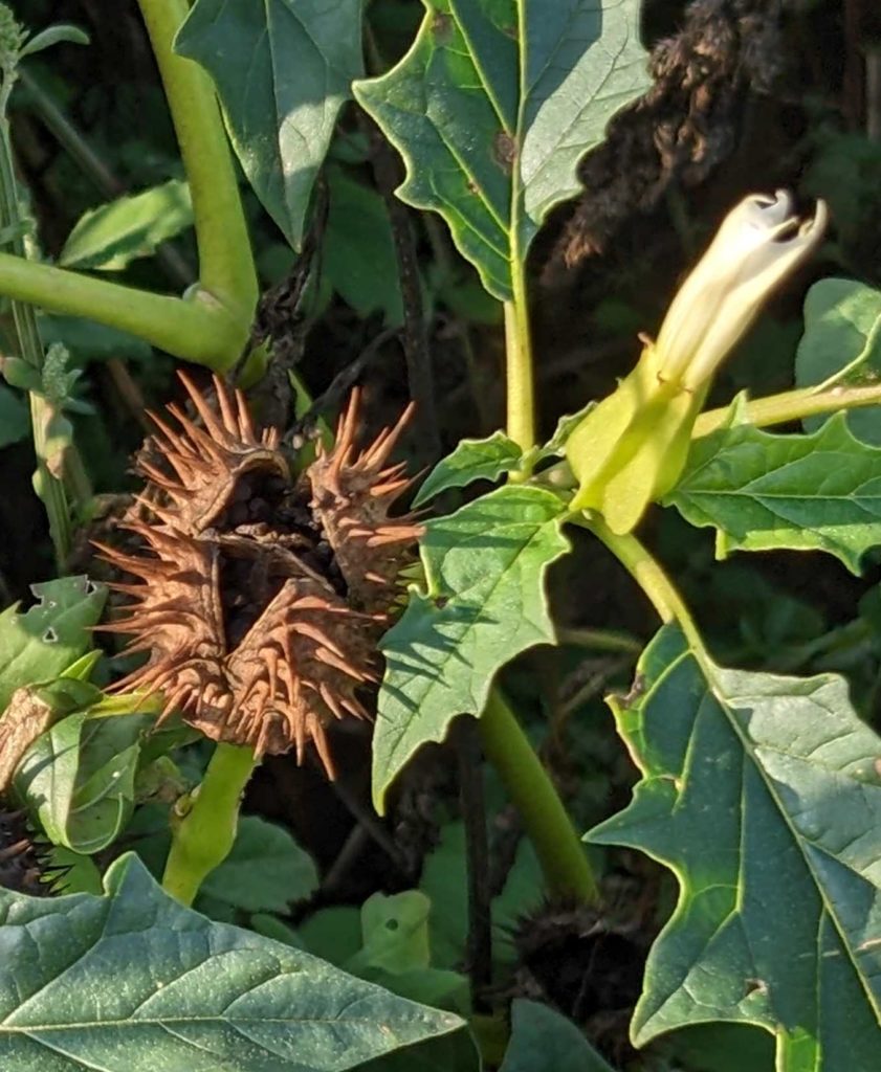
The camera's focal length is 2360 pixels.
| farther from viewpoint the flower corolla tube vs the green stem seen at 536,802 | The green stem. |
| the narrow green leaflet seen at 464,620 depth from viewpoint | 0.303 meters. |
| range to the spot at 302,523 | 0.316 meters. |
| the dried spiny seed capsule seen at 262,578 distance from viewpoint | 0.313 meters. |
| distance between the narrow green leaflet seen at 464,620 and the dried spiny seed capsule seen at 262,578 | 0.029 meters. |
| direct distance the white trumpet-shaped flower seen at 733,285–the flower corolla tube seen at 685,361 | 0.013 meters. |
